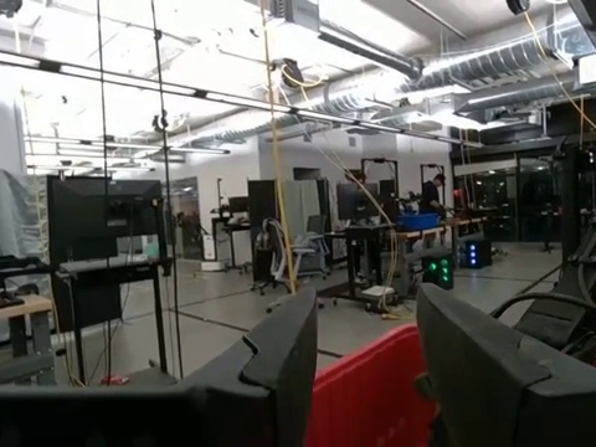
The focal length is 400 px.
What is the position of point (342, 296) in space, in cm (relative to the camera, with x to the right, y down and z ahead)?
(52.3, 85.5, 470.6)

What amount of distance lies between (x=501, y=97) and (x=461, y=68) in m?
1.021

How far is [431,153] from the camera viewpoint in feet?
20.256

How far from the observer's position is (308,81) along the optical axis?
5.180 m

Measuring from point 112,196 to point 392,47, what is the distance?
3.430 metres

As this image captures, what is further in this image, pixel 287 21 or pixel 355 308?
pixel 355 308

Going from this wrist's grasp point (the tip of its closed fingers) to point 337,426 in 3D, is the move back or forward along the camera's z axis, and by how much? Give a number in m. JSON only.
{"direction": "forward", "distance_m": 0.393}

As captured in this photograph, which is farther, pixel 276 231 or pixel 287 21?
pixel 276 231

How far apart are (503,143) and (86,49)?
538.7cm

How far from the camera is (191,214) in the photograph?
6368mm

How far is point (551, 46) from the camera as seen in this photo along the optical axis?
3.618m

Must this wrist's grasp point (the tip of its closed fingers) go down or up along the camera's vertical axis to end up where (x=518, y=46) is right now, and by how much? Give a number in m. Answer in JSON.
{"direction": "up", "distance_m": 1.751}

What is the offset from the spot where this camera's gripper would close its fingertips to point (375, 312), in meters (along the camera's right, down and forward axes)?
(0.824, 0.941, 4.185)

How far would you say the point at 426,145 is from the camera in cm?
617.6

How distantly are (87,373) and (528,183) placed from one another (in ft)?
19.032

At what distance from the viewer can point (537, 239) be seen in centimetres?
560.9

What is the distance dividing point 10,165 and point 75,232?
1.812m

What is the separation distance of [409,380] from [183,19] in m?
4.012

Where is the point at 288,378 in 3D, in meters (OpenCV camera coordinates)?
(-0.002, 0.027, 0.070)

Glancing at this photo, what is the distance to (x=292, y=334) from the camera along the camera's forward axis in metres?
0.075

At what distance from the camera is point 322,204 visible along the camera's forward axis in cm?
602.0

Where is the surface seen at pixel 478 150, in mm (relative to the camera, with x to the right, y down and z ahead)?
(2736, -1101, 5905)

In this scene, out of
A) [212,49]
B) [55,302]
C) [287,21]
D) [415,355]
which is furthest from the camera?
[212,49]

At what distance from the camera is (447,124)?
576.6cm

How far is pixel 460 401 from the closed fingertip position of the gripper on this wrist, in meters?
0.038

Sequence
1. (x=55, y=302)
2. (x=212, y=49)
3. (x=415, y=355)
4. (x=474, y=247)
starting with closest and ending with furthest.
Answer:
(x=415, y=355)
(x=55, y=302)
(x=212, y=49)
(x=474, y=247)

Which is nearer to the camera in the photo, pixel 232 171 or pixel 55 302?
pixel 55 302
